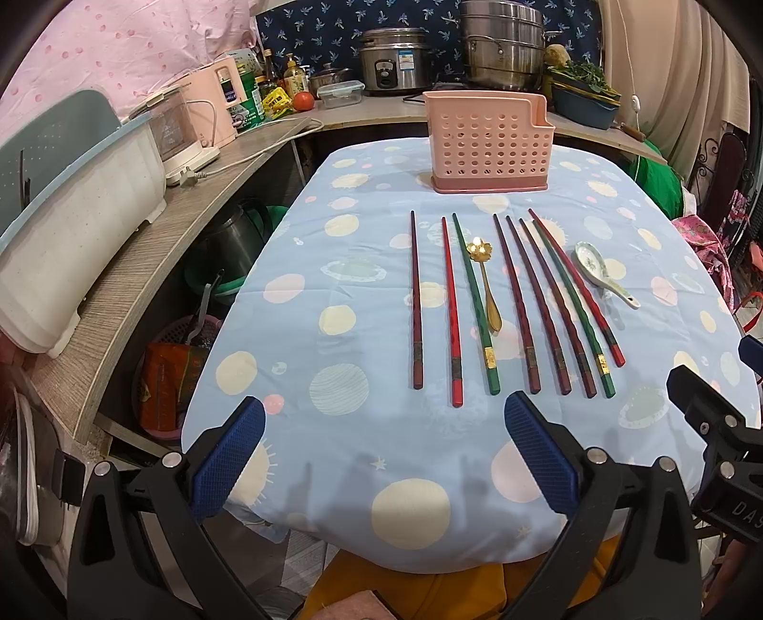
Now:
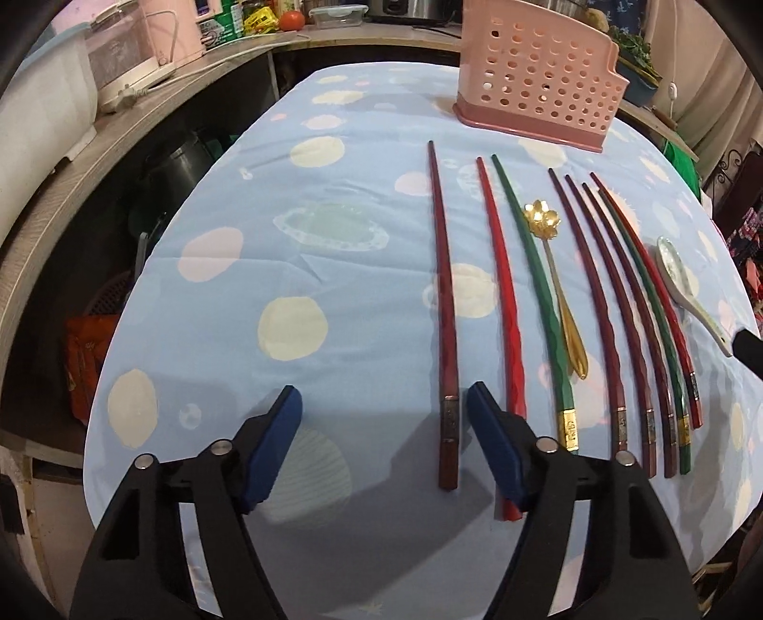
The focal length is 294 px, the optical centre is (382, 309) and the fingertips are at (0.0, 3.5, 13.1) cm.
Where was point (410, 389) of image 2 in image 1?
[397, 342]
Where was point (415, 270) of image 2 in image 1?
[400, 288]
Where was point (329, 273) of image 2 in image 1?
[354, 293]
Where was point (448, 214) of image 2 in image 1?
[420, 256]
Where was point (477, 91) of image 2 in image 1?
[441, 169]
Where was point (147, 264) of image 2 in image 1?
[239, 297]
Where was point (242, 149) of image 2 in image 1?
[291, 224]
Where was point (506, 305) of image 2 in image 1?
[450, 300]
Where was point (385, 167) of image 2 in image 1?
[384, 233]
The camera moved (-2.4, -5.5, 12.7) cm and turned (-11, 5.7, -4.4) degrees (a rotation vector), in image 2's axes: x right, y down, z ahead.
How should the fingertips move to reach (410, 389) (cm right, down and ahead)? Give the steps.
In image 1: (397, 342)
Lens distortion: small
Without the rotation = (397, 342) rotated by (11, -5.7, 4.4) degrees = (367, 285)
Disparity in y = 285 - 389 = -104 px
Pixels from centre = 285 - 309 = -24 px
Depth = (focal length * move down - pixels from centre * move ahead) / disparity = (294 * (-5.5) - (-24) * 12.7) / (-104) = (-1617 - (-304.8)) / (-104) = -1312.2 / (-104) = 12.6 cm
Right of the camera: about 1.3 cm
Down from the camera: about 3.6 cm
Offset = (right, down, depth) - fingertips = (1.3, 3.6, 12.6) - (0.0, 3.5, 13.1) = (1.3, 0.1, -0.5) cm
Would closing now pinch that exact spot? yes
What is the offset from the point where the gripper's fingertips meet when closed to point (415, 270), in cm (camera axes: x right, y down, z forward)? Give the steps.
In image 1: (400, 288)
Lens distortion: small
Without the rotation = (400, 288) rotated by (11, -5.7, 4.4) degrees = (375, 230)
Disparity in x = 375 - 415 = -40 px
Pixels from centre = 375 - 382 = -7 px
Depth = (focal length * move right - pixels from centre * move ahead) / disparity = (294 * (-2.4) - (-7) * 12.7) / (-40) = (-705.6 - (-88.9)) / (-40) = -616.7 / (-40) = 15.4 cm
Right of the camera = (x - centre x) * depth / focal length = (415 - 382) * 15.4 / 294 = 1.7 cm
Down from the camera = (y - centre y) * depth / focal length = (270 - 309) * 15.4 / 294 = -2.0 cm
Offset = (right, down, depth) - fingertips = (1.7, -2.0, 15.4) - (0.0, 3.5, 13.1) = (1.7, -5.5, 2.3) cm
Would closing now pinch that exact spot? no
